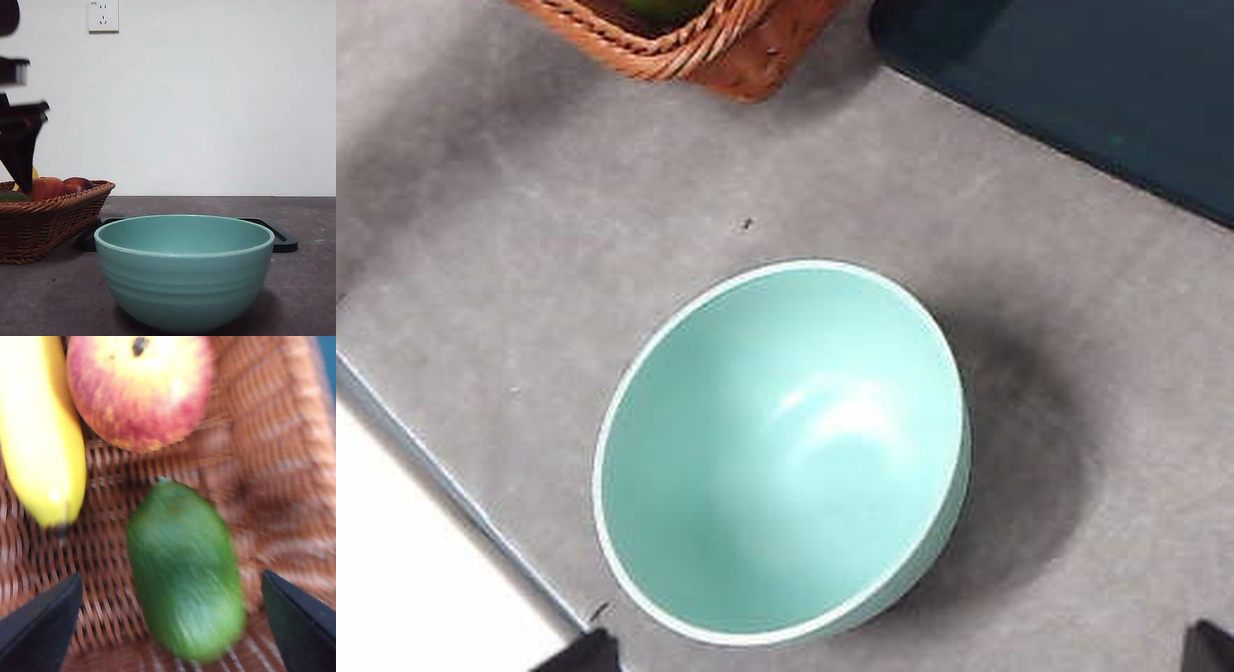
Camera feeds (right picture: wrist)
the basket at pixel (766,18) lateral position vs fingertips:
2.0 inches left
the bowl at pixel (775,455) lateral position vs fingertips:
1.7 inches left
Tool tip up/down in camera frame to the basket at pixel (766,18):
Up
